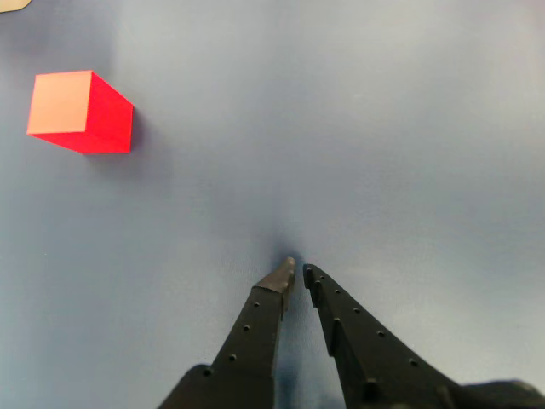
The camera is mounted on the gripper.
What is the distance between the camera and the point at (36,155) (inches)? Roughly 6.2 inches
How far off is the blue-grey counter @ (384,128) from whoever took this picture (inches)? Roughly 5.9 inches
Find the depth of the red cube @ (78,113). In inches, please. Roughly 4.8 inches
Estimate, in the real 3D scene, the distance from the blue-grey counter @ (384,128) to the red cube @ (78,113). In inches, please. Roughly 7.8 inches
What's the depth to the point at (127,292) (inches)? Roughly 5.7 inches
